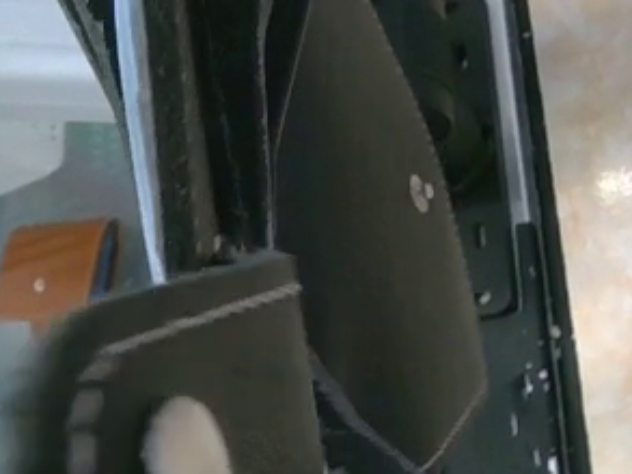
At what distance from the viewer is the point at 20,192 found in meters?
0.746

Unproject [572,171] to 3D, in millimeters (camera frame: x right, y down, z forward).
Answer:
(136, -35, 505)

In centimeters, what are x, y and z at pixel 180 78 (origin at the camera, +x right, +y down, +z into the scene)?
(-1.7, -1.9, 11.3)

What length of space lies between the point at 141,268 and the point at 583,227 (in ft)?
1.010

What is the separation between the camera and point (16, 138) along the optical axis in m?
0.670

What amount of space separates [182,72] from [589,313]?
0.403 metres

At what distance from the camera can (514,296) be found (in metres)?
0.499

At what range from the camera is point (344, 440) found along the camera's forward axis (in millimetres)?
101

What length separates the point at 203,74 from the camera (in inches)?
4.68

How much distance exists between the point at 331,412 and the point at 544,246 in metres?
0.415

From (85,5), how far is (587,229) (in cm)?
41.1

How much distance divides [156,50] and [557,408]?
0.406 meters

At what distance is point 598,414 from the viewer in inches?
18.32

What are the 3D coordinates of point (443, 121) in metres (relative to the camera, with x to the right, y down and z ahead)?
(0.064, -0.059, 0.478)

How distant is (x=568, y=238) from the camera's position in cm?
49.8

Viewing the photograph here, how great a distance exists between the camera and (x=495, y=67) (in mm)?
542

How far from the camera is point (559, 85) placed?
0.523m
